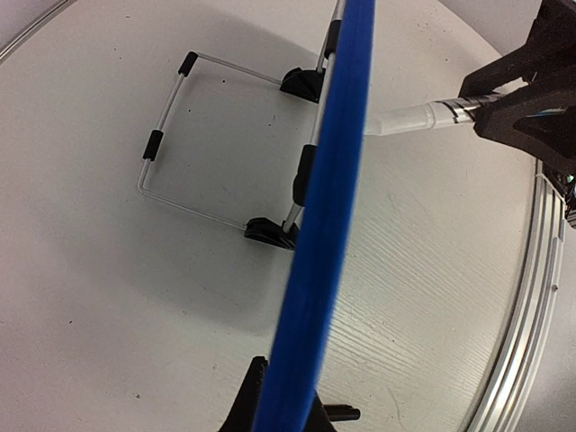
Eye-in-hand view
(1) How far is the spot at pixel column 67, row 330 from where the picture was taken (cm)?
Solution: Around 19.8cm
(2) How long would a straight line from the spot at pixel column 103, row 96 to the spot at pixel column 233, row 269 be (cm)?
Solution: Around 21.4cm
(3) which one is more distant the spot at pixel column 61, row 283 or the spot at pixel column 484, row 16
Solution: The spot at pixel column 484, row 16
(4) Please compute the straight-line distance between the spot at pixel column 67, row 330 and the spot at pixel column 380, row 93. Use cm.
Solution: Around 40.5cm
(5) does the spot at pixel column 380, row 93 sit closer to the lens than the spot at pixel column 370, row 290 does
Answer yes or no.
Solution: No
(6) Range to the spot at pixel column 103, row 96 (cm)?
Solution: Around 25.8cm
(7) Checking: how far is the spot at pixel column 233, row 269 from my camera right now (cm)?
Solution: Around 24.5cm
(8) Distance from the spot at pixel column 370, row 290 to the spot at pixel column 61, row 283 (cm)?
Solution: Around 27.3cm
